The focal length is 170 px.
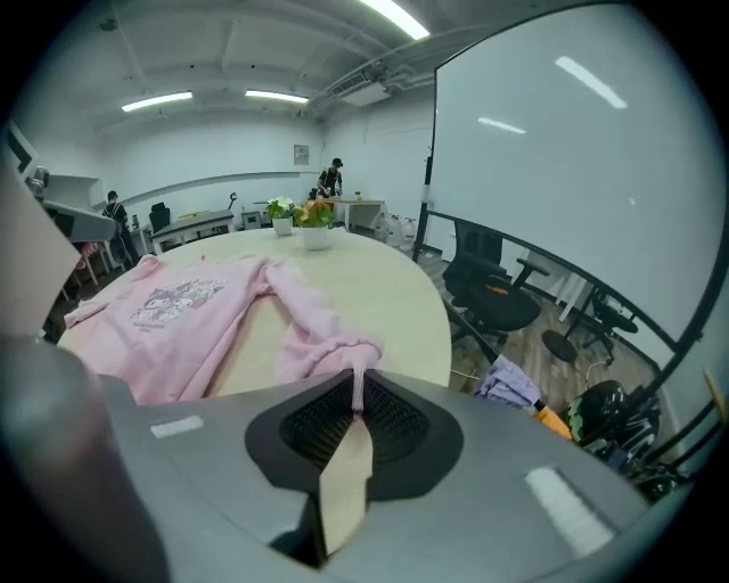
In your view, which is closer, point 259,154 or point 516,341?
point 516,341

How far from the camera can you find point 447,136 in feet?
2.126

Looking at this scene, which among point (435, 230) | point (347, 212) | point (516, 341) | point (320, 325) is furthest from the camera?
point (347, 212)

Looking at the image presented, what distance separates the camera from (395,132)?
2.576 metres

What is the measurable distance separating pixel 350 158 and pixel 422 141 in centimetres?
193.4

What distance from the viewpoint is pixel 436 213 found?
2.824ft

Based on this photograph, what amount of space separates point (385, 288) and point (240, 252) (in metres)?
0.455

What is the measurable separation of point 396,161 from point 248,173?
3.511 m

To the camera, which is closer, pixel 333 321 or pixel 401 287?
pixel 333 321

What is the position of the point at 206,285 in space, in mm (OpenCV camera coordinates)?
(-312, -2, 280)

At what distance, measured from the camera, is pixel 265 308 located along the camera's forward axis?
0.247 metres

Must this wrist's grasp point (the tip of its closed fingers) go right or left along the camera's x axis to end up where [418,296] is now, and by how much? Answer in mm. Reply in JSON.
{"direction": "right", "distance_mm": 112}

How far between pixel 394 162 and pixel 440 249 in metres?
1.872

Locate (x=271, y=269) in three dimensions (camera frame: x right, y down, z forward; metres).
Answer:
(-0.176, -0.033, 0.316)

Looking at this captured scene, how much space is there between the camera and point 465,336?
1.171 meters

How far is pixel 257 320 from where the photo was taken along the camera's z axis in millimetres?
223

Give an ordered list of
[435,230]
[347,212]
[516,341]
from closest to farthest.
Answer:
[516,341]
[435,230]
[347,212]

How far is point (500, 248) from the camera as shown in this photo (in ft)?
3.293

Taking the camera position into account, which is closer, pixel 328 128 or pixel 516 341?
pixel 516 341

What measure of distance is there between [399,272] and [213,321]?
14.15 inches

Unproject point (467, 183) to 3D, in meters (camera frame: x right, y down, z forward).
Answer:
(0.469, -0.452, 0.625)

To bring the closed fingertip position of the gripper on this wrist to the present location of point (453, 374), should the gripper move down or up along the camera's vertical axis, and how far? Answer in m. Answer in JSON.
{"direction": "down", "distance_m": 0.485}

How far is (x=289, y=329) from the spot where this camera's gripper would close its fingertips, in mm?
136

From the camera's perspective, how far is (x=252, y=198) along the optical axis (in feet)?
12.114

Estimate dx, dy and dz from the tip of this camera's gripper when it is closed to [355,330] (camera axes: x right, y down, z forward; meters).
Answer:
(0.000, 0.006, 0.119)

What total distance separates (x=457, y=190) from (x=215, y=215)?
80.61 inches

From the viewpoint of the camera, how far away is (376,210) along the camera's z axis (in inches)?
139.21
